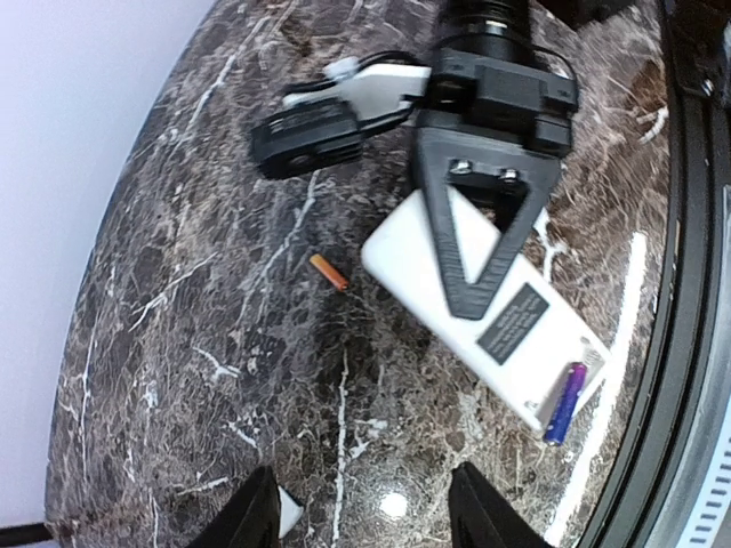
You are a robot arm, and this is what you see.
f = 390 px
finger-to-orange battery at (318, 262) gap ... 27.4 cm
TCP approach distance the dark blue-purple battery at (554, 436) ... 4.7 cm
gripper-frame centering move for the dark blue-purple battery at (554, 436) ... right by 8.7 cm; down by 4.1 cm
